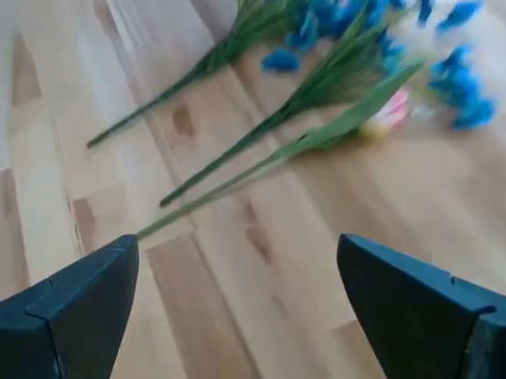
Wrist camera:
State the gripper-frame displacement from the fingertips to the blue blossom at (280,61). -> Right 5.2 cm; up 5.7 cm; forward 24.9 cm.
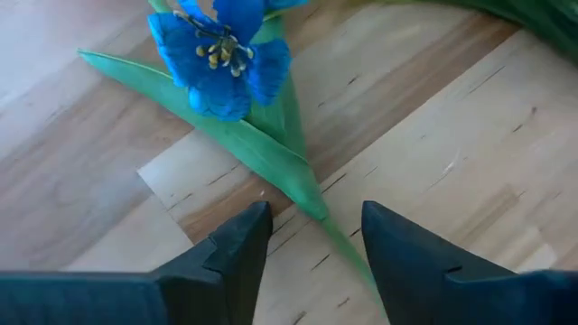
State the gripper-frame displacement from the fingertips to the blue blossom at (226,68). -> Left 2.6 cm; up 5.3 cm; back 1.9 cm.
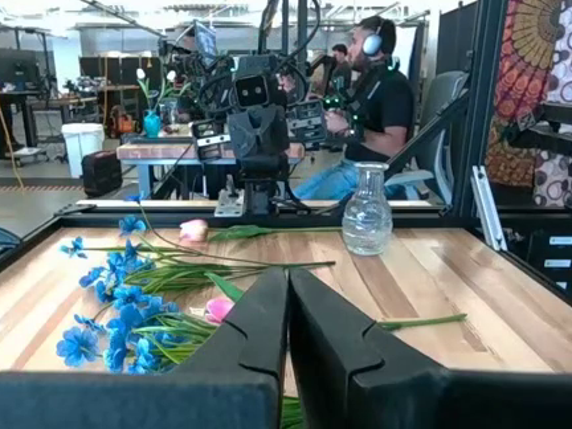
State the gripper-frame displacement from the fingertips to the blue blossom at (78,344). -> Left 16.9 cm; down 19.1 cm; forward 23.2 cm.
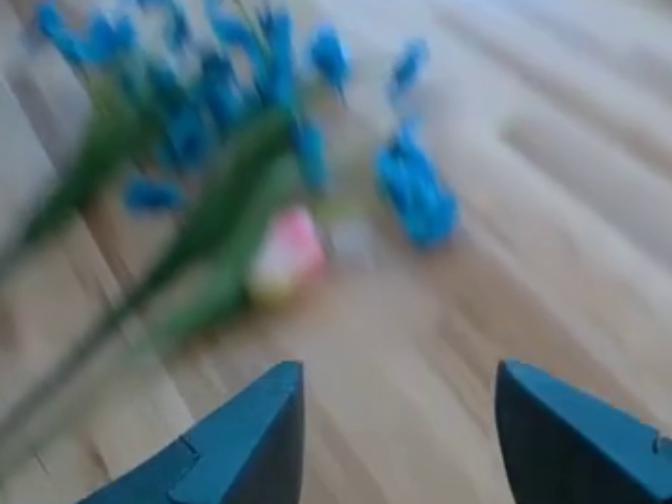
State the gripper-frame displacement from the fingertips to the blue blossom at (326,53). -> Left 2.9 cm; up 5.7 cm; forward 29.1 cm.
